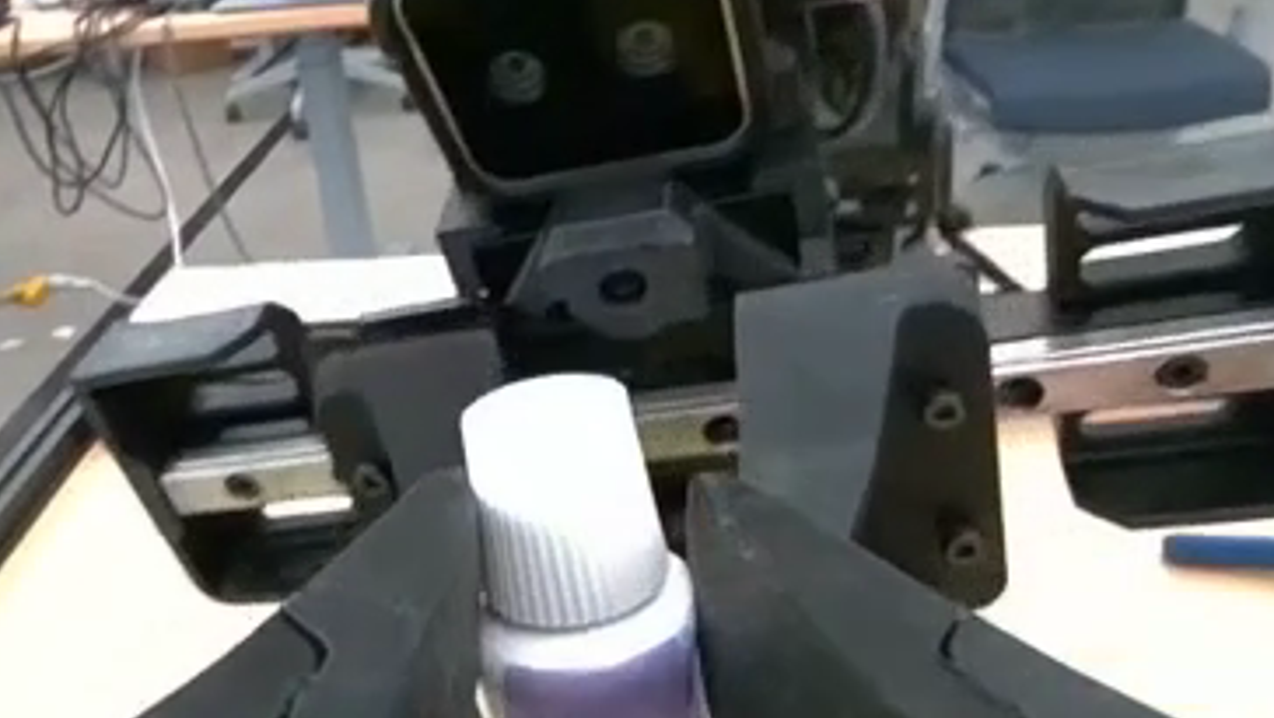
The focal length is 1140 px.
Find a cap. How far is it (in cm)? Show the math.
Position in the image: (551, 432)
Edge pixels: (545, 381), (586, 626)
Apparent size = √((586 - 545)² + (626 - 381)²) = 248 px
Real size ≈ 2.2 cm
Depth = focal length × real size / apparent size = 1140 × 2.2 / 248 = 10.1 cm
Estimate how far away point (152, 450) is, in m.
0.188
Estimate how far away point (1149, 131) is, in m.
2.092
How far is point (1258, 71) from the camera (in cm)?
207.1
